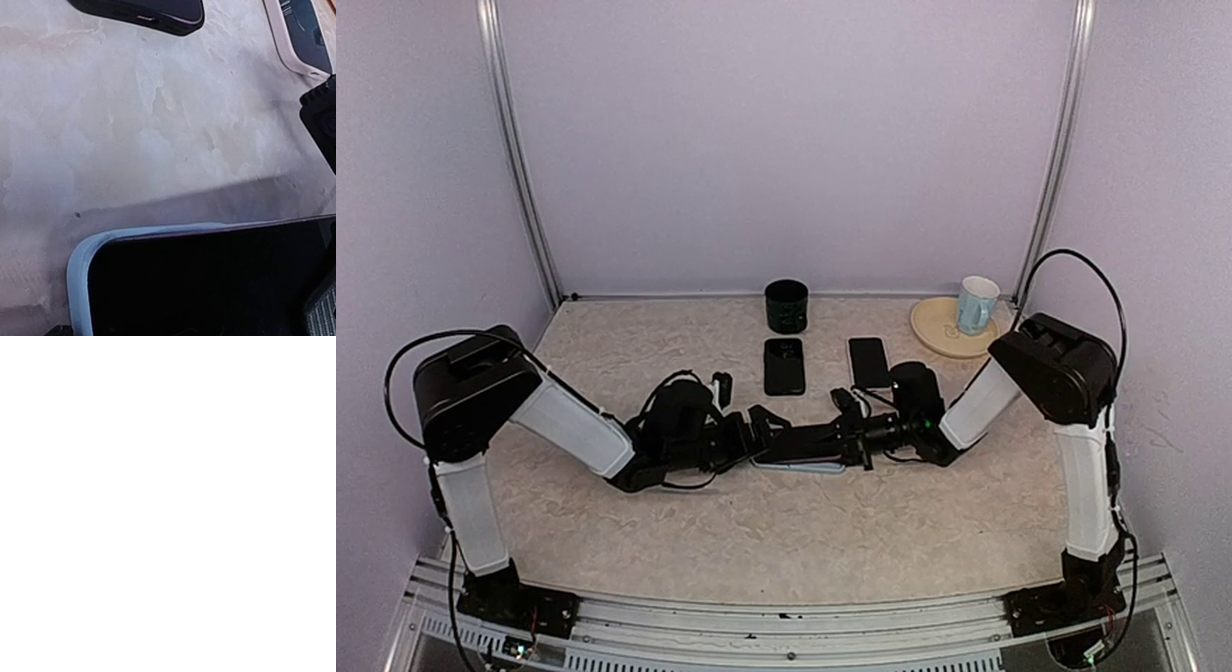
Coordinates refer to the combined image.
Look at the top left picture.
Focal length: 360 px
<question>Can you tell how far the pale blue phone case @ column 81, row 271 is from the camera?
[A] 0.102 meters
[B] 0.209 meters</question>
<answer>[A] 0.102 meters</answer>
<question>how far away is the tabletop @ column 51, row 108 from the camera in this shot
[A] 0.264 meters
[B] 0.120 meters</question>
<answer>[B] 0.120 meters</answer>
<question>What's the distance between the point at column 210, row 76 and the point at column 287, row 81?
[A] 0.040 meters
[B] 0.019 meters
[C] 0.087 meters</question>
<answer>[C] 0.087 meters</answer>
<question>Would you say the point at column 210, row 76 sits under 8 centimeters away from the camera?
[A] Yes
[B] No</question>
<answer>[B] No</answer>
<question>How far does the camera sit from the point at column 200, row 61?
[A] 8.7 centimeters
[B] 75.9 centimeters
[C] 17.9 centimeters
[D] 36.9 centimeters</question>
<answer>[C] 17.9 centimeters</answer>
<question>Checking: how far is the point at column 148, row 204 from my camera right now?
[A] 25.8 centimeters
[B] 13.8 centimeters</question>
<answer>[B] 13.8 centimeters</answer>
